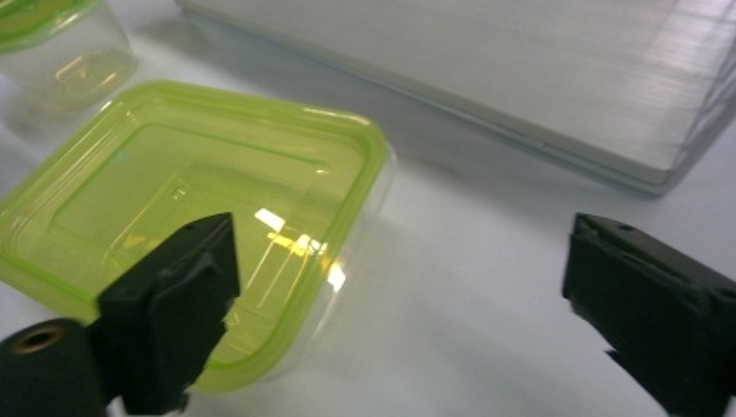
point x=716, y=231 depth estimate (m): 0.15
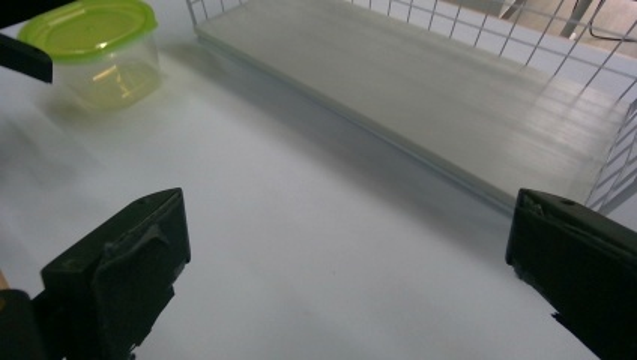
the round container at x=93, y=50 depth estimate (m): 0.24
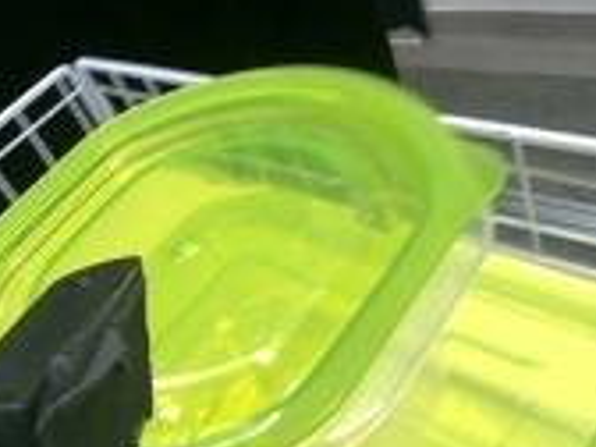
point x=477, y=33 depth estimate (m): 1.94
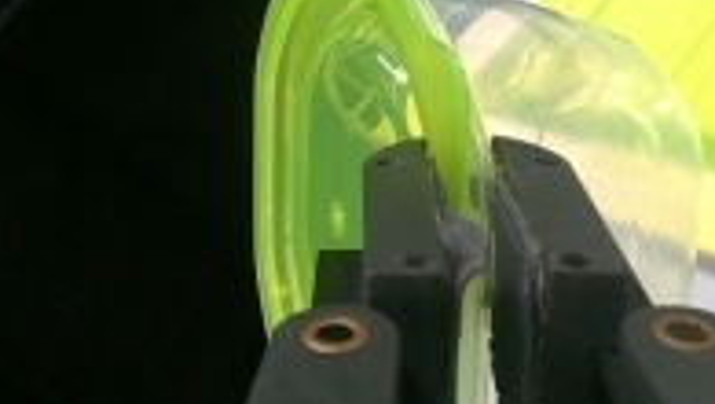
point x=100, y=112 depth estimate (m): 1.15
